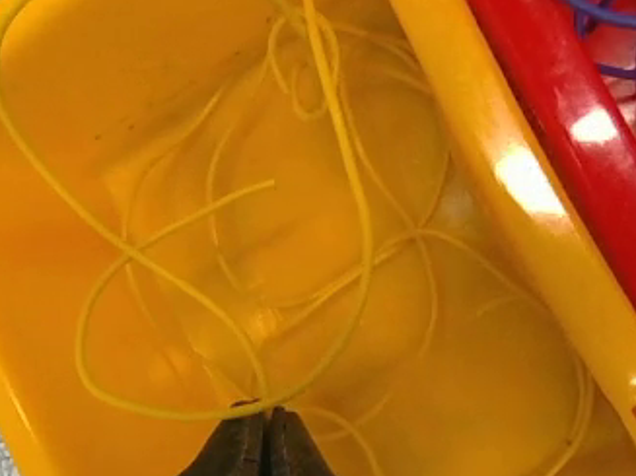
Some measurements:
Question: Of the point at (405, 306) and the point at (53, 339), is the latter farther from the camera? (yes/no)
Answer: no

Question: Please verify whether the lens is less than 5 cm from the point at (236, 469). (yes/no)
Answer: no

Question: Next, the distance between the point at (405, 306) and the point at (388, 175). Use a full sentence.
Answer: The vector from the point at (405, 306) to the point at (388, 175) has a length of 3.4 cm.

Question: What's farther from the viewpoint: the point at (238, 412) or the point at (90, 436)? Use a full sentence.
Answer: When the point at (238, 412) and the point at (90, 436) are compared by camera distance, the farther is the point at (90, 436).

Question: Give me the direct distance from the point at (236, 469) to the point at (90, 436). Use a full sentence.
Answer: Measured in 3D, the distance from the point at (236, 469) to the point at (90, 436) is 6.4 cm.

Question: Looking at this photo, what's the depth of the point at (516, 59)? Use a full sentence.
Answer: The depth of the point at (516, 59) is 12.0 cm.

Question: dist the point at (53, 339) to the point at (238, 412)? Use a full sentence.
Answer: The distance separating the point at (53, 339) and the point at (238, 412) is roughly 5.2 cm.

